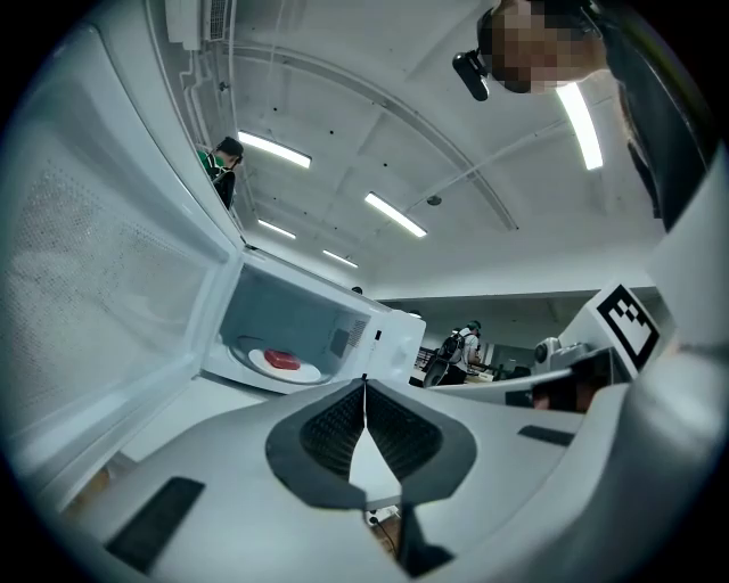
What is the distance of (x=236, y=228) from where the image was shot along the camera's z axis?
0.191 metres

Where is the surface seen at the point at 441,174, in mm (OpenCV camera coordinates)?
(1310, -1987, 2387)

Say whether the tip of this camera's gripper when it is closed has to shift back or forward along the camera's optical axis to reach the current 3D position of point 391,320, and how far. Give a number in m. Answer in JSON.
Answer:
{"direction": "forward", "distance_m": 0.272}

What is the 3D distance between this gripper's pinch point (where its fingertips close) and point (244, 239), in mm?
268

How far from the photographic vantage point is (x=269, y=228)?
5.241 metres

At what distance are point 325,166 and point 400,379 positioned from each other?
3943mm

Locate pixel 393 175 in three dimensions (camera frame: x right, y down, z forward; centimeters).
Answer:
(56.6, -217.9, 279.0)

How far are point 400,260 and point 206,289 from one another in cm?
513.3

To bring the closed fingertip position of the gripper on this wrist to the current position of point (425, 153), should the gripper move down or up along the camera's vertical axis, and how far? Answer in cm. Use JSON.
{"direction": "up", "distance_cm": 223.2}

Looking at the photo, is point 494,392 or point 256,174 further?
point 256,174

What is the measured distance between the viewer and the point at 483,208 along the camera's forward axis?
8.430ft

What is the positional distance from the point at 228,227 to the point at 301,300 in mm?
385

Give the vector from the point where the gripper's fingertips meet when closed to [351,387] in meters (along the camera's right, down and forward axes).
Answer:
(-0.015, 0.003, -0.016)

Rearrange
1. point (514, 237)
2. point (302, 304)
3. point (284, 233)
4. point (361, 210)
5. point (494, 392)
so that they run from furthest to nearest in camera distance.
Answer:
point (284, 233), point (361, 210), point (514, 237), point (302, 304), point (494, 392)

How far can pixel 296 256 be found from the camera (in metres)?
5.534

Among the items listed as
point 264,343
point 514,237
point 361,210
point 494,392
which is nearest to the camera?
point 494,392

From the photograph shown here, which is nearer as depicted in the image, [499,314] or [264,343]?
[264,343]

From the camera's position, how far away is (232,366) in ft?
0.795

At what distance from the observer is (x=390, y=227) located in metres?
4.113

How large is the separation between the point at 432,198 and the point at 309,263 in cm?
450.7

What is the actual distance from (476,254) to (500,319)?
185.5cm

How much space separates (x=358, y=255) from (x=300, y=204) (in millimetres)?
2483

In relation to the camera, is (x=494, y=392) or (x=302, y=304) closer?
(x=494, y=392)

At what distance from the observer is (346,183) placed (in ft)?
10.892

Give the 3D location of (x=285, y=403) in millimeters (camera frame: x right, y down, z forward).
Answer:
(-37, 53, 70)

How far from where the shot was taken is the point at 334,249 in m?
5.900

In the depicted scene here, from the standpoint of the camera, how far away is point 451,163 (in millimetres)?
2019
